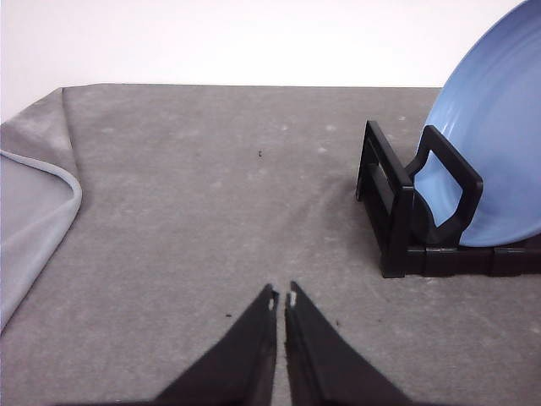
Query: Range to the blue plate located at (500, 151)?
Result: 31.6 centimetres from the camera.
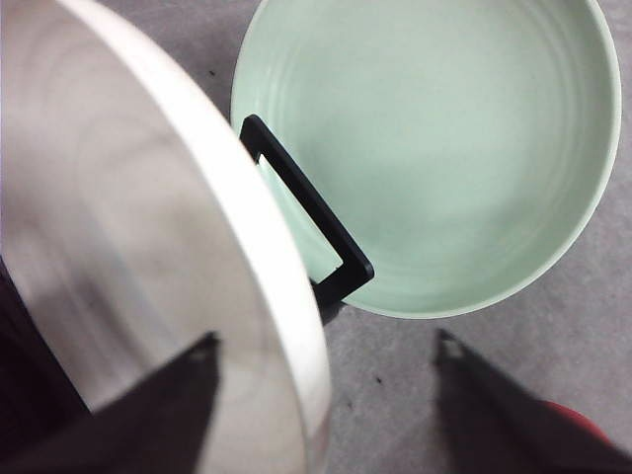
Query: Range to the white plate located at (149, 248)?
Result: 17.9 centimetres from the camera.
